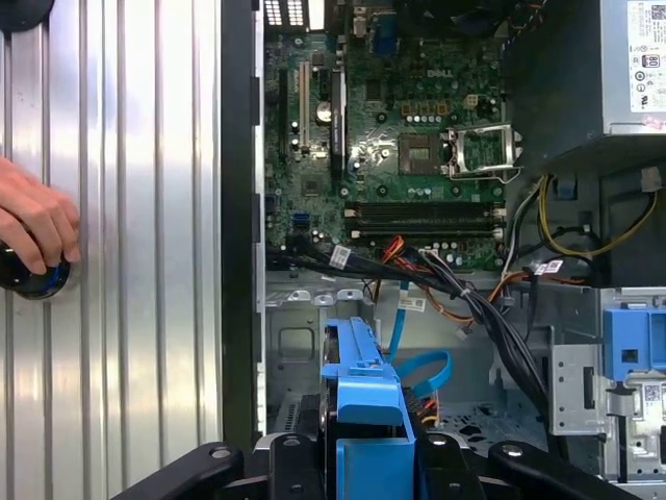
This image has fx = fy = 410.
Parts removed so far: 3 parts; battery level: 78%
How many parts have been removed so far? So far, 3 parts have been removed.
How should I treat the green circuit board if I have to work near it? Avoid touching its contacts and components, ground yourself against static first, and don't press hard on it.
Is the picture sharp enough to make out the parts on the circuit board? Yes, the board is in fairly clear focus, and its slots and sockets can be made out.
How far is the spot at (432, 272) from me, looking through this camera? about 14.5 in
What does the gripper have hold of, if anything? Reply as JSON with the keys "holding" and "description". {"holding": true, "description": "a blue plastic bracket or caddy with a dark part attached"}
